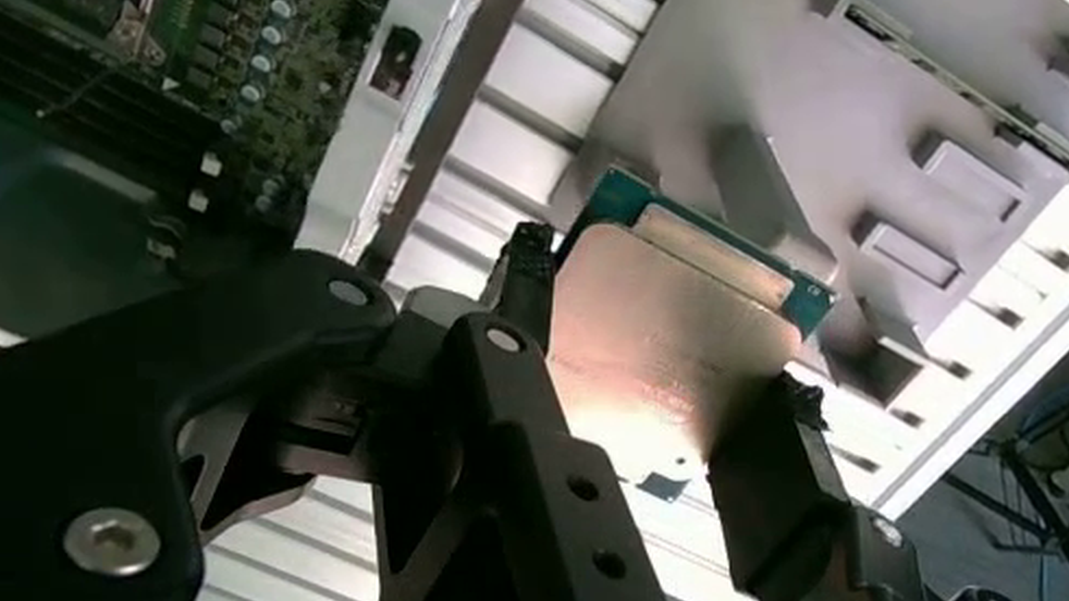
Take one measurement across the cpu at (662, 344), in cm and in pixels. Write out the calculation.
Actual size ≈ 4.0 cm
Edges: (553, 282), (751, 396)
Size in pixels = √((751 - 553)² + (396 - 282)²) = 228 px
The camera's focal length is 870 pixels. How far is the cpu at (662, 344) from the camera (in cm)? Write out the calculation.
Distance = focal length · actual size / size in pixels = 870 · 4.0 / 228 = 15.3 cm
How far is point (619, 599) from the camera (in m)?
0.075
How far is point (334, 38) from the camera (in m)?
0.380
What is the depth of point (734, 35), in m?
0.392
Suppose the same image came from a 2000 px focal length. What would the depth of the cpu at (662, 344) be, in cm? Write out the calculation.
Distance = focal length · actual size / size in pixels = 2000 · 4.0 / 228 = 35.1 cm
